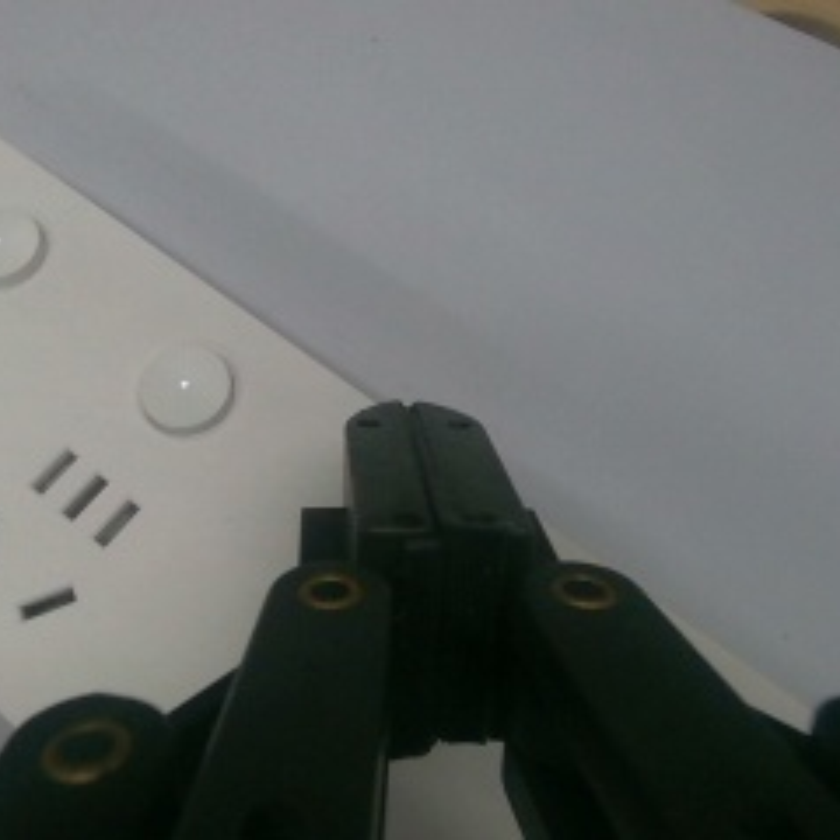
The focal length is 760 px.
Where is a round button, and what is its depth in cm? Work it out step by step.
Pixel: (183, 386)
Opposite edges: (138, 390), (232, 390)
Apparent span = 232 - 138 = 94 px
Real span ≈ 1.4 cm
Distance from the camera = focal length * real span / apparent span = 760 * 1.4 / 94 = 11.3 cm
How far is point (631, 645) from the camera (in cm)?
6.2
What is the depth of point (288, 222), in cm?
16.8
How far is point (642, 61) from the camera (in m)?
0.190
